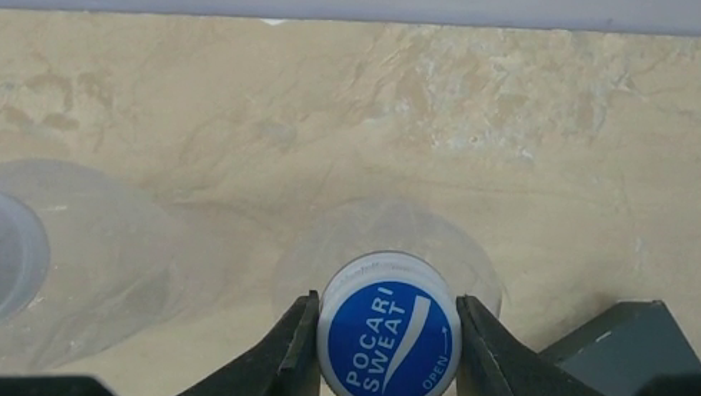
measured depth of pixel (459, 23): 36.5 cm.
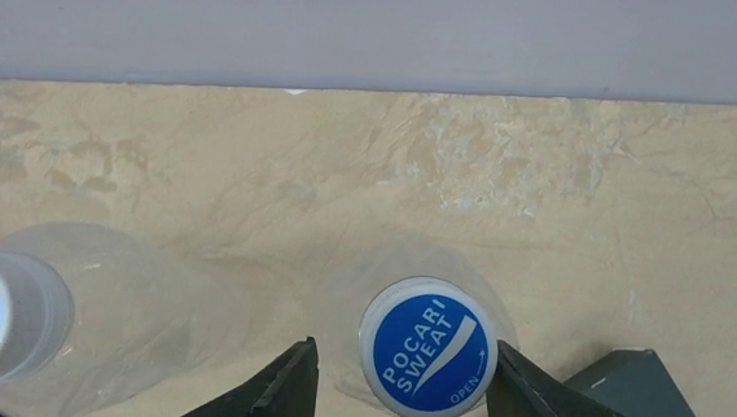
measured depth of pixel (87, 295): 33.3 cm.
